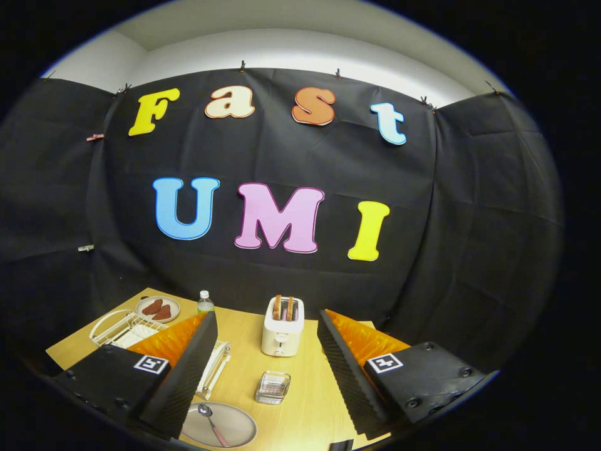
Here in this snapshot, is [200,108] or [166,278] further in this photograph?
[166,278]

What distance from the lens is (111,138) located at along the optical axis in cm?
67.0

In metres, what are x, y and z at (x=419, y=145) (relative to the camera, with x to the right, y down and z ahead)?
(0.632, -0.470, 0.852)

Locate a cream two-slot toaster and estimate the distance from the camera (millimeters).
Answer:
[283, 326], 522 millimeters

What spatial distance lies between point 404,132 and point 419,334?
114.1 cm

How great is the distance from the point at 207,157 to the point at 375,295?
1.075 m

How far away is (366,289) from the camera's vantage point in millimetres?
915

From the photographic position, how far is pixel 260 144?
0.787 m

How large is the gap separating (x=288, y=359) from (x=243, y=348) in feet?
0.522

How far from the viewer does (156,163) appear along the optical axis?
0.739 m

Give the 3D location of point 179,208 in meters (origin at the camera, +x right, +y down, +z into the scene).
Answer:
(-0.523, -0.089, 0.781)

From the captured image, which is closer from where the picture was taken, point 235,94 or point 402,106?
point 235,94

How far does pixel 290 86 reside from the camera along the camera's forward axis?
761mm

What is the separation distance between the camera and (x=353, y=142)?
0.823 metres

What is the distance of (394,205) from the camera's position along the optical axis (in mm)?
875

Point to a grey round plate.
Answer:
(223, 426)

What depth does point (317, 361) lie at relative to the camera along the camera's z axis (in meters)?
0.524

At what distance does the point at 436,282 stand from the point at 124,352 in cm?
107.3

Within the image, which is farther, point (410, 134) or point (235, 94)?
point (410, 134)
